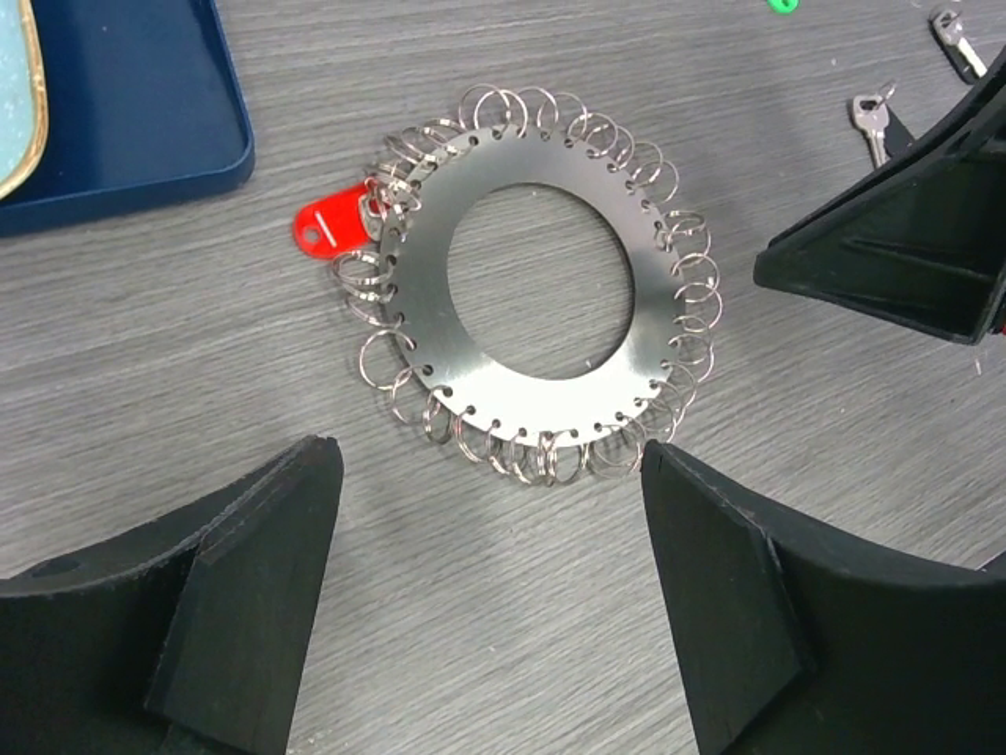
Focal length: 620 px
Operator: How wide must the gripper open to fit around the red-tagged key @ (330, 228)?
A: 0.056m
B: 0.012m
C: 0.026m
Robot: C
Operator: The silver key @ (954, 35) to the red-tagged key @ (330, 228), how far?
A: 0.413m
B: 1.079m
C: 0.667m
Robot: A
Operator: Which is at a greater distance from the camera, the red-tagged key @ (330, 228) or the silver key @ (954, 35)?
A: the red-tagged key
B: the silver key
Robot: B
